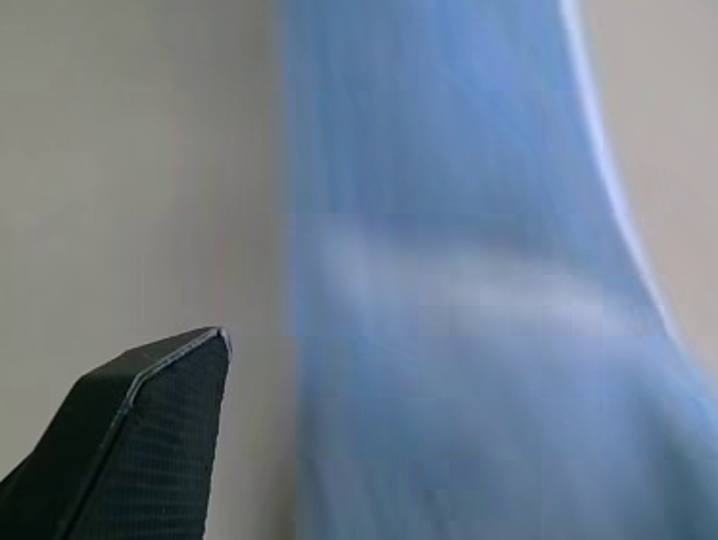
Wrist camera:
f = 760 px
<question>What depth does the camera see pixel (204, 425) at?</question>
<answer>Its depth is about 9.6 centimeters.</answer>
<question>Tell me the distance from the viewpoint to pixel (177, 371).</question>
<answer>It's roughly 8.6 centimeters from the lens.</answer>
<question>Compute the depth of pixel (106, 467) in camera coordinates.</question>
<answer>It's 6.7 centimeters away.</answer>
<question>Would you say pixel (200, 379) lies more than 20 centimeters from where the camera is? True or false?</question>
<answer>false</answer>
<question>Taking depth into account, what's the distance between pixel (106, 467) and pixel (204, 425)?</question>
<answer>It comes to 2.8 centimeters.</answer>
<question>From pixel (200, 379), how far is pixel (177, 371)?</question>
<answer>My estimate is 0.8 centimeters.</answer>
